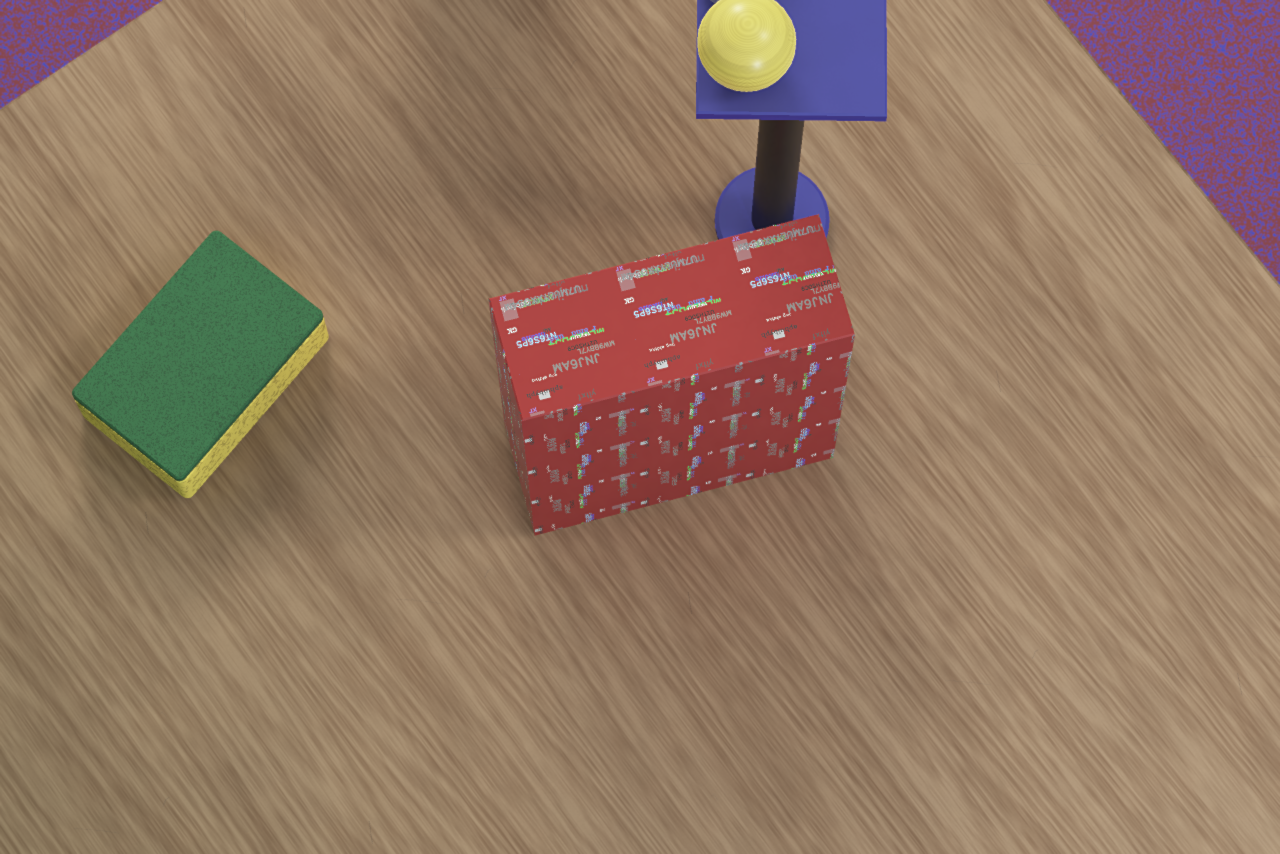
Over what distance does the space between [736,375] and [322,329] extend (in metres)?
0.273

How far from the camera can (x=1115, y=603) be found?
1873 mm

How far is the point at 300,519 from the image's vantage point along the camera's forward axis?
1.885 metres

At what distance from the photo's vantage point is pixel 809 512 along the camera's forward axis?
6.186ft

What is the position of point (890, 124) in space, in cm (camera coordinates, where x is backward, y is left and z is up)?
(-194.2, -12.9, 15.5)

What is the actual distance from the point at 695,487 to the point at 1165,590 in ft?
0.783

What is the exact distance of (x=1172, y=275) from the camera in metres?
1.920

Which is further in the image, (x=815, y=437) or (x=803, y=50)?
(x=815, y=437)

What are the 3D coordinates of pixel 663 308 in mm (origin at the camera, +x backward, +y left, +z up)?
(-1698, -11, 53)

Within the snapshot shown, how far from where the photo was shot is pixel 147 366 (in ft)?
6.123

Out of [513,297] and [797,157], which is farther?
[797,157]

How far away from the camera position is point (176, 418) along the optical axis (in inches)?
73.19

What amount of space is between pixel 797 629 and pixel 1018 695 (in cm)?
11.3

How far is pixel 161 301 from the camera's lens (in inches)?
73.84

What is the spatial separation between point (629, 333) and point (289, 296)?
24.9cm

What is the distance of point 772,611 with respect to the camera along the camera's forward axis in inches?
73.69

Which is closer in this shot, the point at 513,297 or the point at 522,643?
the point at 513,297
